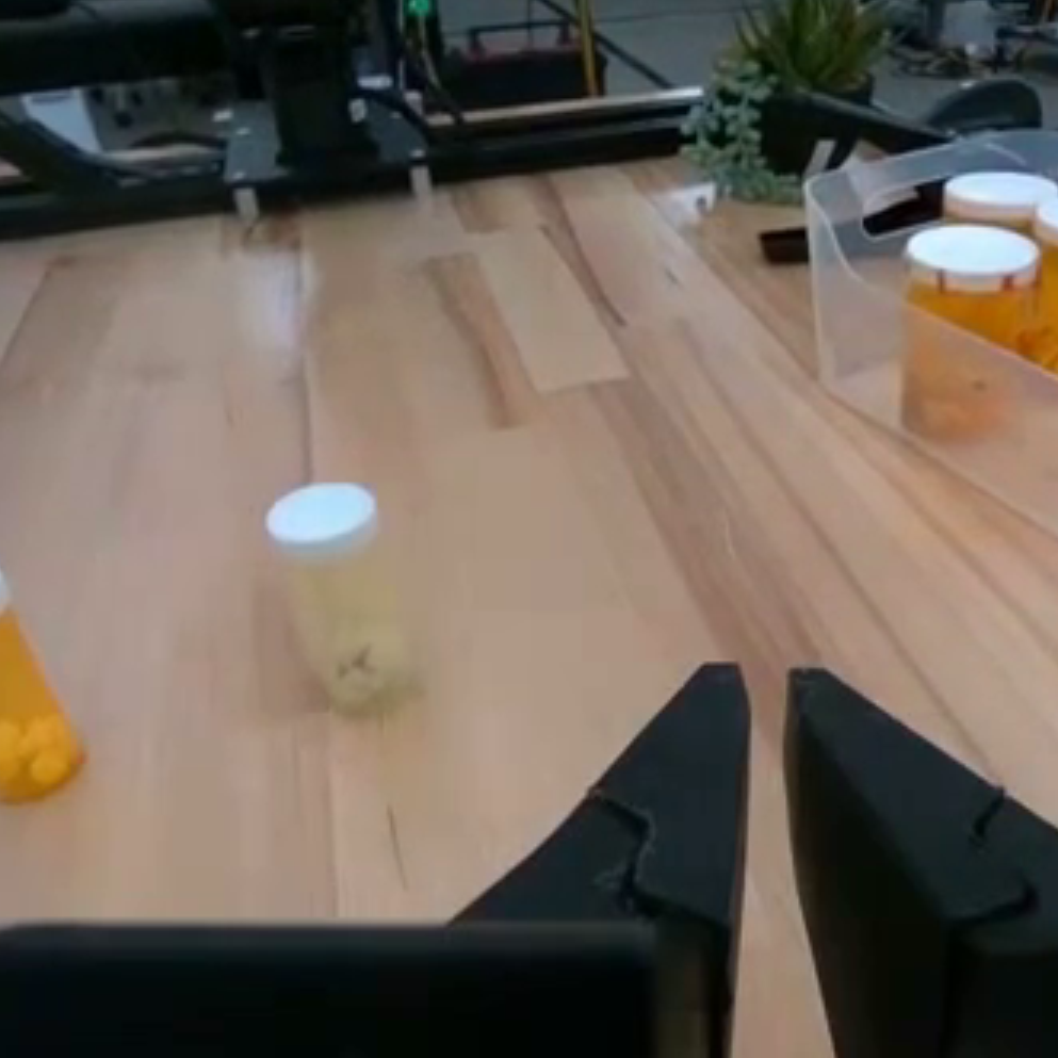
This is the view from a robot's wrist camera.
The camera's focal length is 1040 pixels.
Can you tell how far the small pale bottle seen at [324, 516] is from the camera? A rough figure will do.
~26 centimeters
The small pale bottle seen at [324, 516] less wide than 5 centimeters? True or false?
True
